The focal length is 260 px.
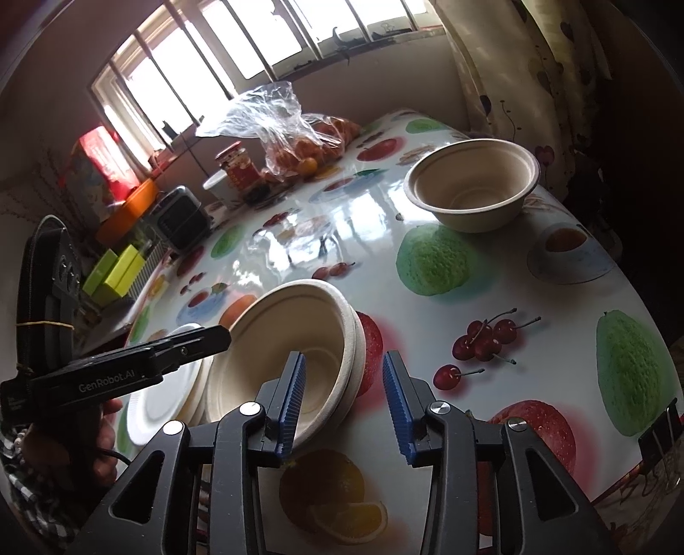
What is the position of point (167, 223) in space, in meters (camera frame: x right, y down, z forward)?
(-0.374, -0.143, 0.464)

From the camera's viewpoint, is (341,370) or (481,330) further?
(481,330)

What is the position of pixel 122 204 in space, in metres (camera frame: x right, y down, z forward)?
(-0.683, -0.265, 0.573)

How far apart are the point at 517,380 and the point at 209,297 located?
0.38 metres

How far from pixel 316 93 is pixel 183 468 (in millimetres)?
768

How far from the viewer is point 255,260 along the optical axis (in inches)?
14.05

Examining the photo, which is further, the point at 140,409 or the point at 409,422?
the point at 140,409

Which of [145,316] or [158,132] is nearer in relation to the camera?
[145,316]

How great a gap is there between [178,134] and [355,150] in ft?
2.04

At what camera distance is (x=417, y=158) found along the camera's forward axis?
347 mm

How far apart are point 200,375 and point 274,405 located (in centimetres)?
19.0

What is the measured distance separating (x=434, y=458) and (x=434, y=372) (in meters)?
0.10

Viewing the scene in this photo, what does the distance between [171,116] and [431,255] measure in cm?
90.3

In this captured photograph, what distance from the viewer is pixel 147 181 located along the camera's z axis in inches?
25.72

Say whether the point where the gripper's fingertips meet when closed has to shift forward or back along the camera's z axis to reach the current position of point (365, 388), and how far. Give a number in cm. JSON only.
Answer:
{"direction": "forward", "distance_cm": 4.9}

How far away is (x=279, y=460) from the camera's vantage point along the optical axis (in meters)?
0.06

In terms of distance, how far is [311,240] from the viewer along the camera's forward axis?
1.072 ft

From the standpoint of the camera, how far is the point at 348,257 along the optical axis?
275mm

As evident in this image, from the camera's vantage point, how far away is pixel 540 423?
10.6 centimetres

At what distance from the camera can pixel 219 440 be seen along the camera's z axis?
0.06 meters

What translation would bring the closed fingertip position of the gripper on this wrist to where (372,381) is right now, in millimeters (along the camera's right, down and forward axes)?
(21, 29, 50)

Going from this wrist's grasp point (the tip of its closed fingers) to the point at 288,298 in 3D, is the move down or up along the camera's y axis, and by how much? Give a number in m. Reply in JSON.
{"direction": "up", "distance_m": 0.030}

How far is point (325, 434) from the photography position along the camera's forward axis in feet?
0.54

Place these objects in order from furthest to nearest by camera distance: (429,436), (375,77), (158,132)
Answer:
(158,132)
(375,77)
(429,436)

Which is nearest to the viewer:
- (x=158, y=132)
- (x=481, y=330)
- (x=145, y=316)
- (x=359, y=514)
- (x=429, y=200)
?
(x=359, y=514)

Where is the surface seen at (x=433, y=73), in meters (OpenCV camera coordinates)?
(0.249, -0.587, 0.500)

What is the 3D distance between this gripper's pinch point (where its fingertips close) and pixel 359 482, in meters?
0.09
